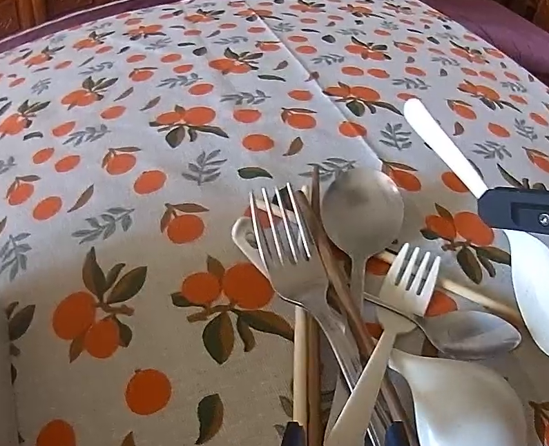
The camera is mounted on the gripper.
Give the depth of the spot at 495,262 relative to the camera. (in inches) That's 8.6in.
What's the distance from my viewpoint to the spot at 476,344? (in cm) About 17.8cm from the camera.
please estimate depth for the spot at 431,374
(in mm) The spot at 431,374 sits about 152mm away.
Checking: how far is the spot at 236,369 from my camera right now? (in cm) Around 17.2cm.
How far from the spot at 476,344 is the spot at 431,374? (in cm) ~4.3cm
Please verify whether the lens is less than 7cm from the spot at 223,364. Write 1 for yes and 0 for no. 0
